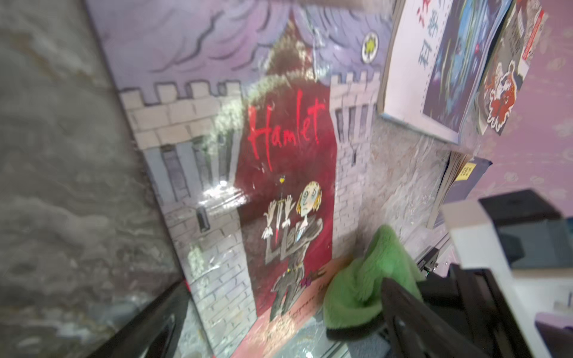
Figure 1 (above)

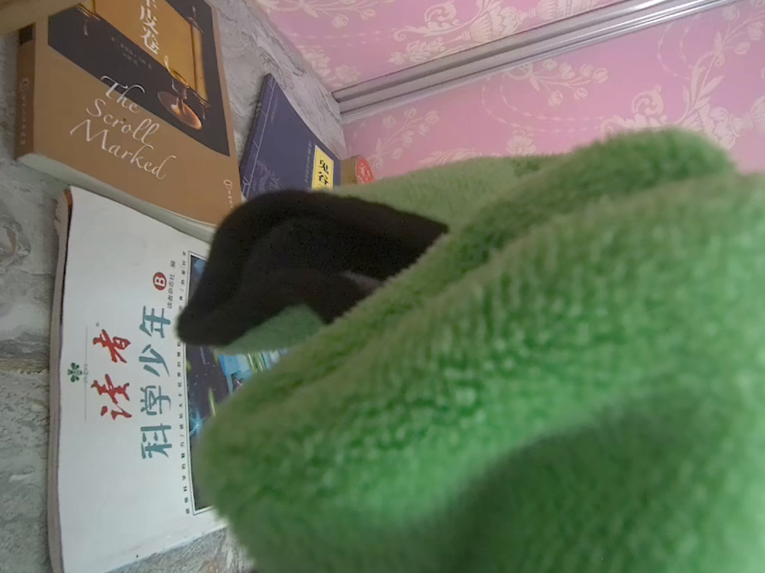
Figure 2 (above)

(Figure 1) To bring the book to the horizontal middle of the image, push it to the left.
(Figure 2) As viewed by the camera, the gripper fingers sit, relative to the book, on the right.
